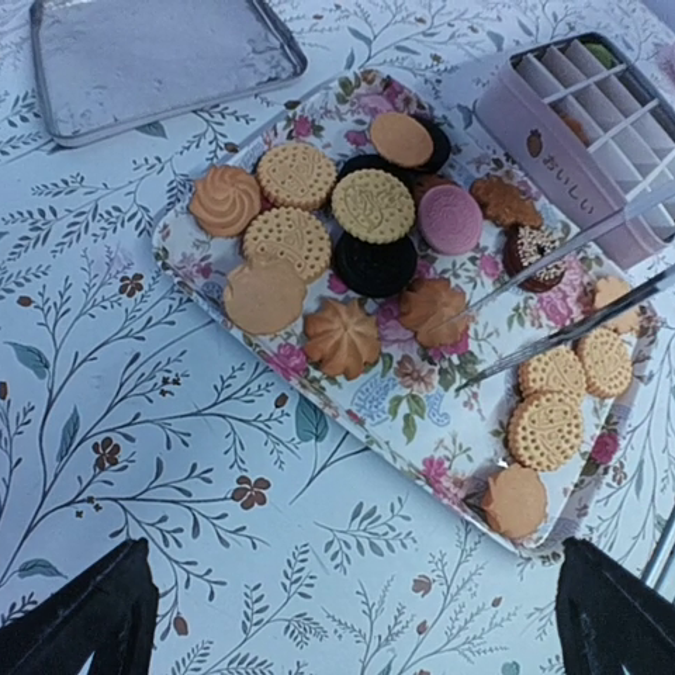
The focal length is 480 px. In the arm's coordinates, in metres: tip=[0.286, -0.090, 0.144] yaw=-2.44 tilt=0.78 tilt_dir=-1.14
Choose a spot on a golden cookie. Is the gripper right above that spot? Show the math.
Golden cookie: pixel (373, 204)
Where the gripper would land: (285, 517)
Offset right in the image ≈ 0.041 m
Offset up in the image ≈ 0.167 m
Image right, in the arm's axes = (cos(yaw), sin(yaw)) = (cos(-2.44), sin(-2.44)) = (-0.764, -0.645)
Image up, in the arm's axes = (-sin(yaw), cos(yaw)) = (0.645, -0.764)
Move = offset right × image right + offset up × image up = 0.041 × (-0.764, -0.645) + 0.167 × (0.645, -0.764) = (0.076, -0.154) m
Goal = tip + move = (0.286, -0.090) + (0.076, -0.154) = (0.362, -0.244) m
Distance to move = √(0.076² + (-0.154)²) = 0.172 m
Lined up (within 0.02 m)? 0.172 ≥ 0.02, so no
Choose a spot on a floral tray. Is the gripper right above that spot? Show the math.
Floral tray: pixel (440, 435)
Where the gripper would land: (285, 517)
Offset right in the image ≈ 0.084 m
Offset up in the image ≈ 0.043 m
Image right, in the arm's axes = (cos(yaw), sin(yaw)) = (cos(-2.44), sin(-2.44)) = (-0.764, -0.645)
Image up, in the arm's axes = (-sin(yaw), cos(yaw)) = (0.645, -0.764)
Move = offset right × image right + offset up × image up = 0.084 × (-0.764, -0.645) + 0.043 × (0.645, -0.764) = (-0.036, -0.087) m
Goal = tip + move = (0.286, -0.090) + (-0.036, -0.087) = (0.250, -0.177) m
Distance to move = √((-0.036)² + (-0.087)²) = 0.094 m
Lined up (within 0.02 m)? 0.094 ≥ 0.02, so no
